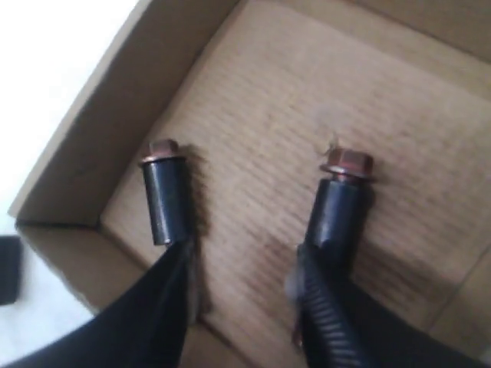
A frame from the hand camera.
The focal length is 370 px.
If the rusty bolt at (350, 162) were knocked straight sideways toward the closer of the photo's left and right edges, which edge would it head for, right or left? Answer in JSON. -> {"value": "right"}
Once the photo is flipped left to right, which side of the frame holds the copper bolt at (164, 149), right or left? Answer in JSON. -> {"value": "right"}
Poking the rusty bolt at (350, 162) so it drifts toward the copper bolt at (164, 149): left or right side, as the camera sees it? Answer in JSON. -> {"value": "right"}
